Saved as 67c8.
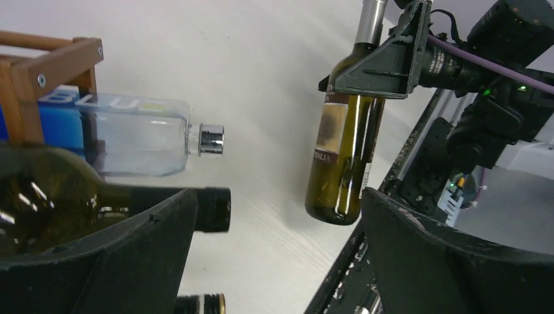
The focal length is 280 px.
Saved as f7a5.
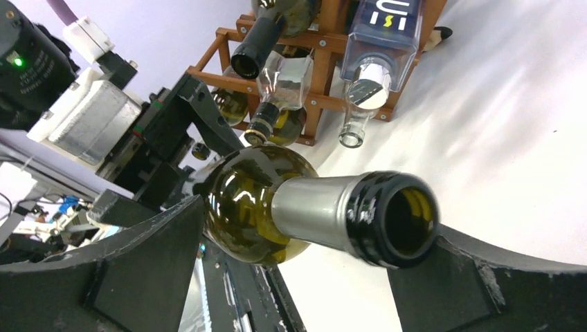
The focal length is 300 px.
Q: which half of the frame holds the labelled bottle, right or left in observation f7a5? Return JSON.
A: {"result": "right"}
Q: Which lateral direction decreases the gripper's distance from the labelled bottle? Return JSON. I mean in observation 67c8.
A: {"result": "left"}
